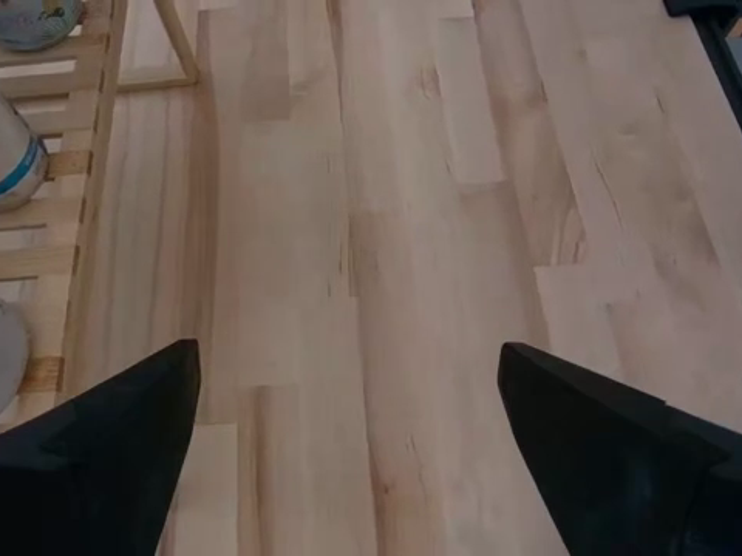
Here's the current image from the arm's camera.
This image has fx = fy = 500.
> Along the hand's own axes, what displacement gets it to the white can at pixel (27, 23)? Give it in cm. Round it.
left: 16 centimeters, up: 9 centimeters, forward: 19 centimeters
